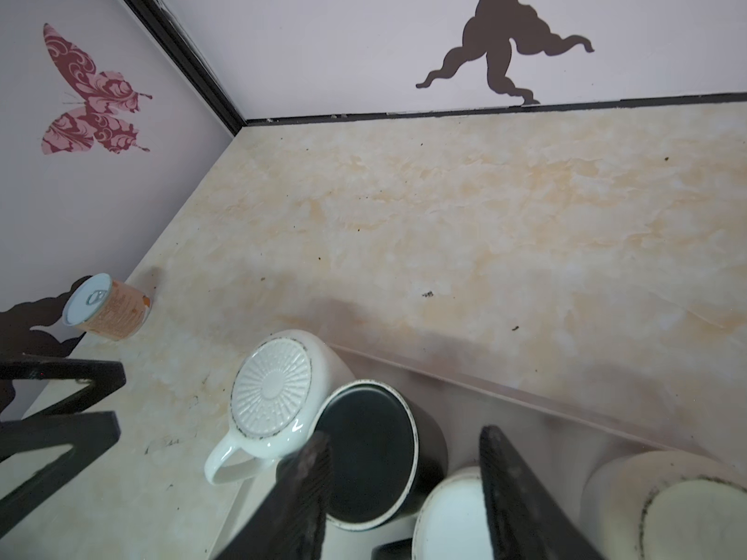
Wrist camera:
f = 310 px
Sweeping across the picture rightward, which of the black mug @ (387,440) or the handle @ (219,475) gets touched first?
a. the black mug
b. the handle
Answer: b
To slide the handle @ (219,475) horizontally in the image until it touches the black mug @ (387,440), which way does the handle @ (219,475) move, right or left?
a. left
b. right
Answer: b
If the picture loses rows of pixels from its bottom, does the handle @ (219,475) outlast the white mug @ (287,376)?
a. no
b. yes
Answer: a
